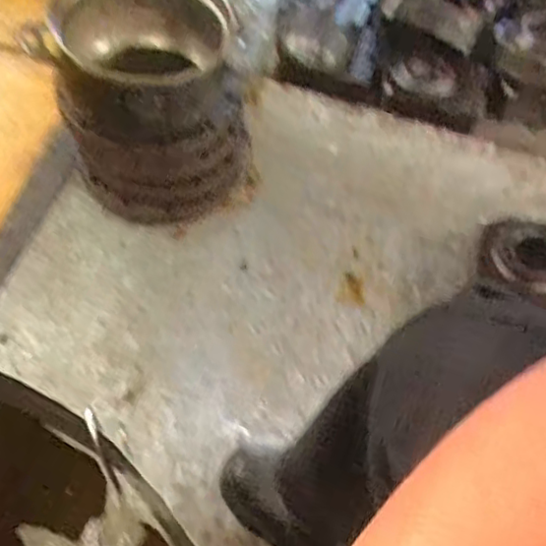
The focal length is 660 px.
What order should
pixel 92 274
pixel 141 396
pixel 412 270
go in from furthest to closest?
pixel 412 270
pixel 92 274
pixel 141 396

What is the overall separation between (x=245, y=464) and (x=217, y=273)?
32.9 centimetres

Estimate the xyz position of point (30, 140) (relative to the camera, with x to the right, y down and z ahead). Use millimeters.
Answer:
(-428, -234, 1145)

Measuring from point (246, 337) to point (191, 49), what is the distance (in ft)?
1.493

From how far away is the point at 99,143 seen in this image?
93.0 centimetres

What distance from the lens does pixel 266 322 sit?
0.969 metres

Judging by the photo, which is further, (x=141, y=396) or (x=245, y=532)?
(x=141, y=396)

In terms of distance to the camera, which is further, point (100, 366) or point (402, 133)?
point (402, 133)

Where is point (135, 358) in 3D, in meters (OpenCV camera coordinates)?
(-0.190, 0.118, 0.902)

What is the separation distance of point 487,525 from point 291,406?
2.197ft

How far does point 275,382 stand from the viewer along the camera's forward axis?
916 millimetres

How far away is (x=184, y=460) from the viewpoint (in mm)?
818

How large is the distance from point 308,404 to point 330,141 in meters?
0.507

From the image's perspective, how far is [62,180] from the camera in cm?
103.2

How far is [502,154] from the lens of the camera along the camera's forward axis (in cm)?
115.7

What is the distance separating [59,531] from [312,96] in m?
0.907

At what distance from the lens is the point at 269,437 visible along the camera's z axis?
2.798 ft

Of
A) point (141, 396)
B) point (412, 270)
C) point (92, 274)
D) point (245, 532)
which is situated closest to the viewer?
point (245, 532)

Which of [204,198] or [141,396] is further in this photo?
[204,198]

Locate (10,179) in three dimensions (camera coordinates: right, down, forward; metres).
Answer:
(-0.441, -0.157, 1.091)

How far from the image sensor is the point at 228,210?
108.4 cm

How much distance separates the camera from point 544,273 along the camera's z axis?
99.9 centimetres

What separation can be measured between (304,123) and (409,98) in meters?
0.349
